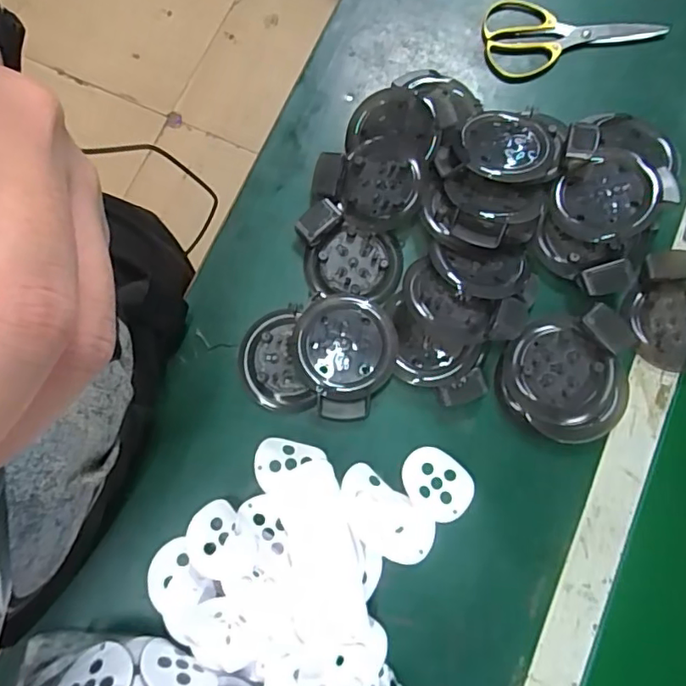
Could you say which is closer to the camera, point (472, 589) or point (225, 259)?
point (472, 589)

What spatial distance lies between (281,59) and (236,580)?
4.228 feet

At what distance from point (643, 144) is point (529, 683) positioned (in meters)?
0.47

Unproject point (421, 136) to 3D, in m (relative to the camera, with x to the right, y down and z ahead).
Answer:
(0.075, -0.197, 0.521)

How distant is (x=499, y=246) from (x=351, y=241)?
134 millimetres

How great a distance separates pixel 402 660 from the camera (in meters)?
0.48

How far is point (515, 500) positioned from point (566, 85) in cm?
40.2

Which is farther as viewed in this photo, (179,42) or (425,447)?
(179,42)

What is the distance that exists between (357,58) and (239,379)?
34.8 centimetres

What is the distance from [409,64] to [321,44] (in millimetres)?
94

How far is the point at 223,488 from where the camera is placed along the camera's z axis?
49.4 cm

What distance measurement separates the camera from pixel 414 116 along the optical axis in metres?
0.52

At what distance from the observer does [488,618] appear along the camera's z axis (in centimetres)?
47.2

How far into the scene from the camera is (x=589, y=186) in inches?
19.64

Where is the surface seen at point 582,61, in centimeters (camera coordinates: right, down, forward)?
(24.4, -28.8, 55.4)

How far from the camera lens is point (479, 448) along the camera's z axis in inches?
19.74

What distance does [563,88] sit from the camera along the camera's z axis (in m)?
0.54

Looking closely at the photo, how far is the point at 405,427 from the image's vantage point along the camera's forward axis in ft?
1.64

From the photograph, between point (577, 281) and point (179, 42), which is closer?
point (577, 281)

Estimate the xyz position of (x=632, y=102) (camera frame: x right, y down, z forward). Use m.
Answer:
(0.288, -0.241, 0.546)

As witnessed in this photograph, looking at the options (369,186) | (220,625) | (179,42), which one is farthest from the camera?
(179,42)

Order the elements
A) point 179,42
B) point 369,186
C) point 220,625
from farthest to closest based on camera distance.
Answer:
point 179,42 > point 369,186 > point 220,625

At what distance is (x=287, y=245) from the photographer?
0.53m
